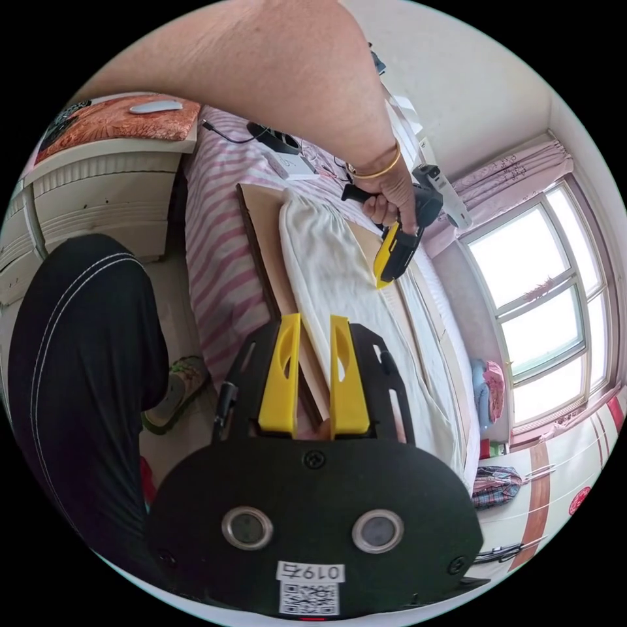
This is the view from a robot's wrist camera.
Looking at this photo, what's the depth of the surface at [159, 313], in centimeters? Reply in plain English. The depth of the surface at [159, 313] is 78.4 cm.
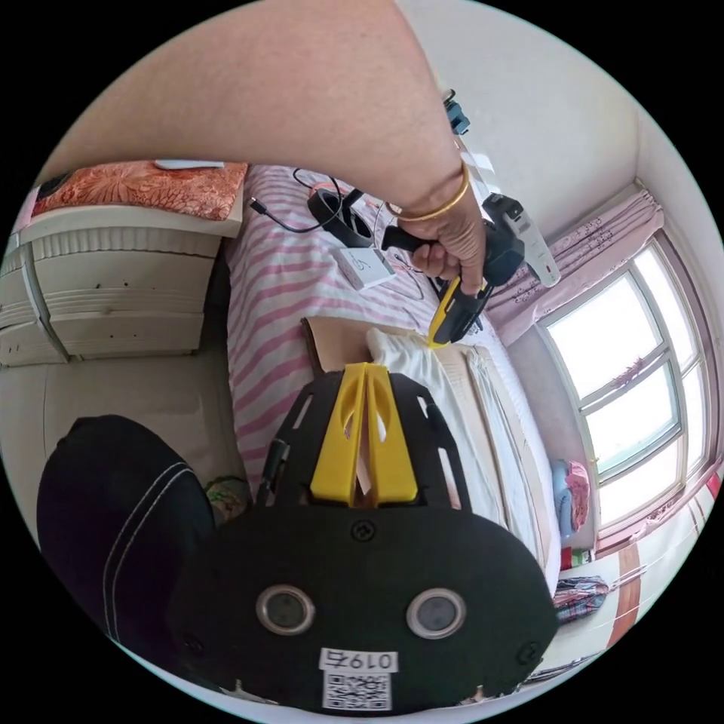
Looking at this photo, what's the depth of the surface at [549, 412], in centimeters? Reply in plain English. The depth of the surface at [549, 412] is 213.0 cm.
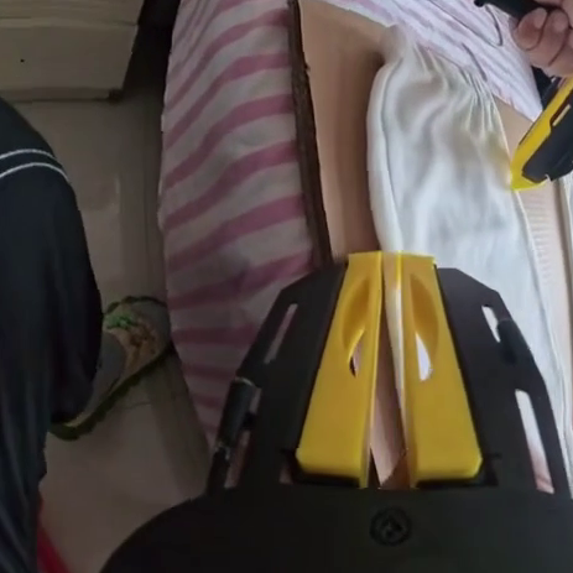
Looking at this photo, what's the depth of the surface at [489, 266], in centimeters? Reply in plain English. The depth of the surface at [489, 266] is 35.4 cm.
